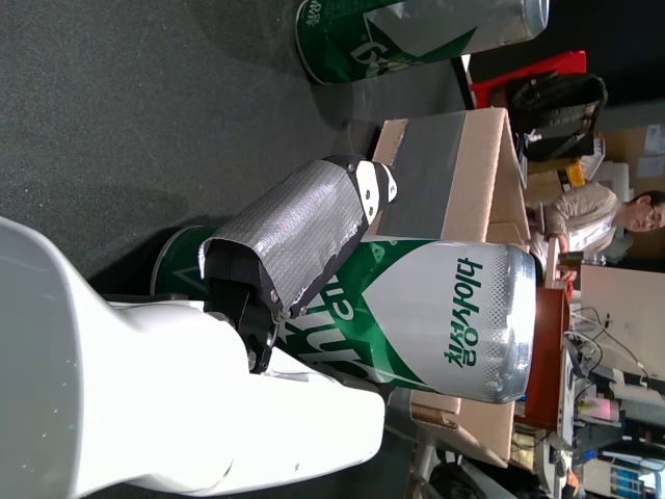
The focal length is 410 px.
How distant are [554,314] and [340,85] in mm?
1197

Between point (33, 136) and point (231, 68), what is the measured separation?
0.326 ft

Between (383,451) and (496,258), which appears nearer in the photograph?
(496,258)

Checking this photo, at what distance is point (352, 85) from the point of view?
0.30 metres

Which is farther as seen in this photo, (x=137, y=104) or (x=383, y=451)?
(x=383, y=451)

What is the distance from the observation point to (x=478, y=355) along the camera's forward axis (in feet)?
0.41

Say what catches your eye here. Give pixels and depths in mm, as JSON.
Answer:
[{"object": "seated person", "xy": [613, 213], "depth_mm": 2006}]

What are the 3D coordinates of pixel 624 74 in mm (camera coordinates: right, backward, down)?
(1910, -2670, -1164)

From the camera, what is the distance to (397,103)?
0.36m

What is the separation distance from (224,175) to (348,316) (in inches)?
4.21

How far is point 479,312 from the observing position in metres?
0.13

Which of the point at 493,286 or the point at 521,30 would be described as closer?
the point at 493,286

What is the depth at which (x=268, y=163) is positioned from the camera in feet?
0.74

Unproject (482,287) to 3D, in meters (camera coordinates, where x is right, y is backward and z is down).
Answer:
(0.046, -0.128, 0.011)

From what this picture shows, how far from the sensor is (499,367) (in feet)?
0.40

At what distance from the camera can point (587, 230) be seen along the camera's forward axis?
200.2 cm

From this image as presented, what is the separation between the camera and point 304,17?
0.775 feet

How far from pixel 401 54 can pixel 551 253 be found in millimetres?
1773
